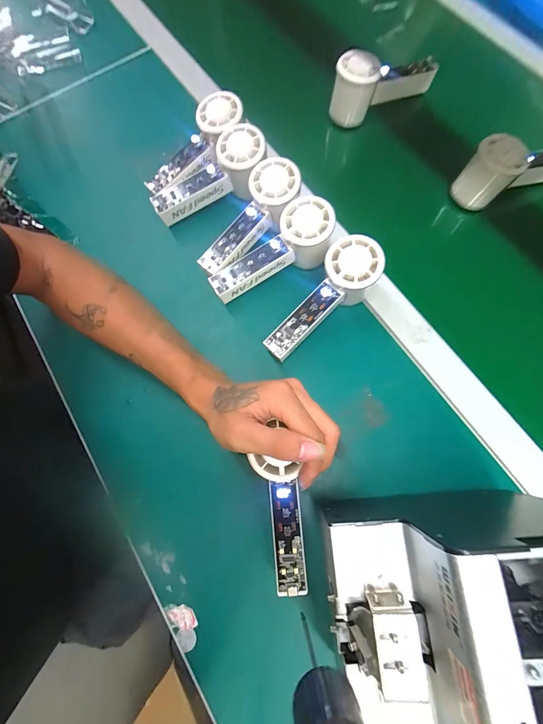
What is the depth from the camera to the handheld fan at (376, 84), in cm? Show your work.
Opposite edges: (333, 87), (429, 87)
Actual size across the view ≈ 13.6 cm
Size in pixels = 429 - 333 = 96 px
Focal length ≈ 290 px
Distance = focal length × actual size / size in pixels = 290 × 13.6 / 96 = 41.1 cm
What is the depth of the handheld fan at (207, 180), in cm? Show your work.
Opposite edges: (162, 221), (262, 134)
Actual size across the view ≈ 16.1 cm
Size in pixels = √((262 - 162)² + (221 - 134)²) = 133 px
Distance = focal length × actual size / size in pixels = 290 × 16.1 / 133 = 35.1 cm
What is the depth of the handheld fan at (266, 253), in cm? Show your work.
Opposite edges: (223, 303), (330, 205)
Actual size across the view ≈ 16.6 cm
Size in pixels = √((330 - 223)² + (303 - 205)²) = 145 px
Distance = focal length × actual size / size in pixels = 290 × 16.6 / 145 = 33.2 cm
